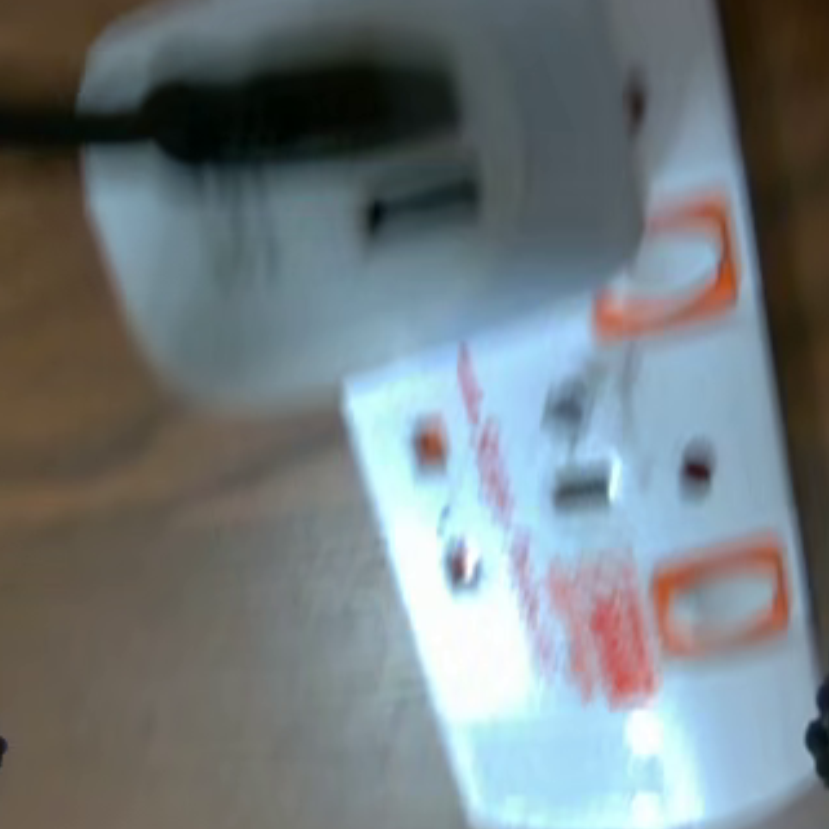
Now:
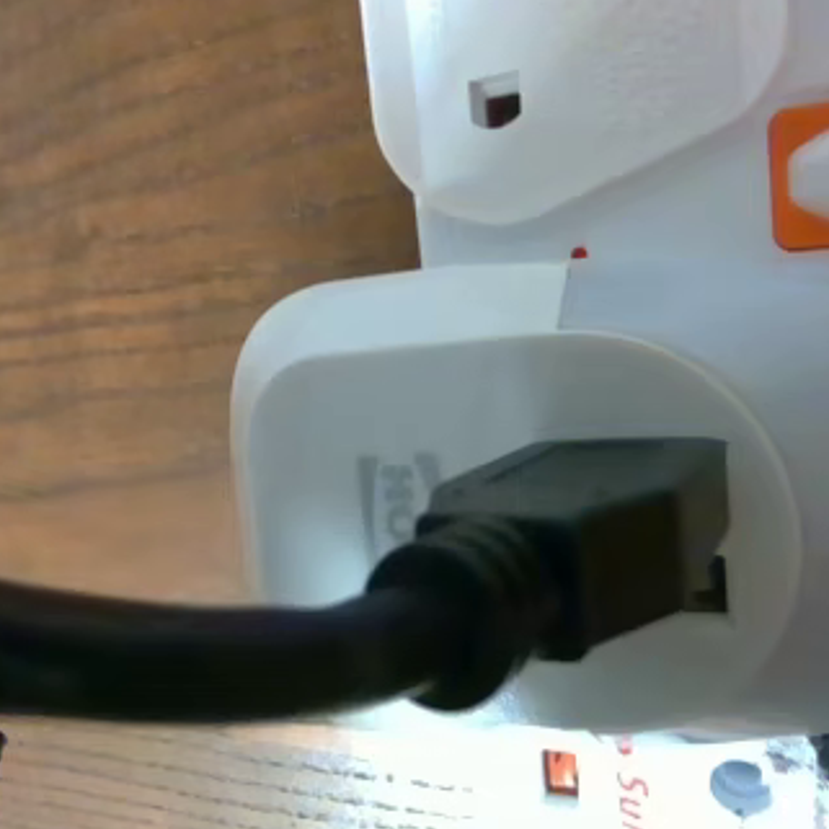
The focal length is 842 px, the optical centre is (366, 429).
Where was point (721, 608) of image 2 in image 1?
[473, 201]
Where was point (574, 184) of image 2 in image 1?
out of view
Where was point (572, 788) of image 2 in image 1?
[441, 452]
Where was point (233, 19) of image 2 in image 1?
out of view
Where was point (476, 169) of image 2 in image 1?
out of view
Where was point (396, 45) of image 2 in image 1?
out of view
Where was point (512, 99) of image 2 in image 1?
out of view
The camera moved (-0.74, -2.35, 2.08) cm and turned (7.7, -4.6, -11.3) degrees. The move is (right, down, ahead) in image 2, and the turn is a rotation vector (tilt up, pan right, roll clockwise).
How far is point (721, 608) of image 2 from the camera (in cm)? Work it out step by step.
In image 1: (473, 201)
Lens distortion: small
With the camera's turn undone = (473, 201) rotated by (-7.7, 4.6, 11.3) degrees = (570, 347)
Parallax in y = 347 - 608 = -261 px
Pixels from centre = 347 - 429 = -82 px
Depth = (focal length * move down - pixels from centre * move ahead) / parallax = (842 * (-2.35) - (-82) * 2.08) / (-261) = (-1978.7 - (-170.56)) / (-261) = -1808.14 / (-261) = 6.9 cm
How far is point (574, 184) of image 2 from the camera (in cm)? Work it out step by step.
In image 1: out of view, so can't triangulate
Depth by eye: about 9.8 cm
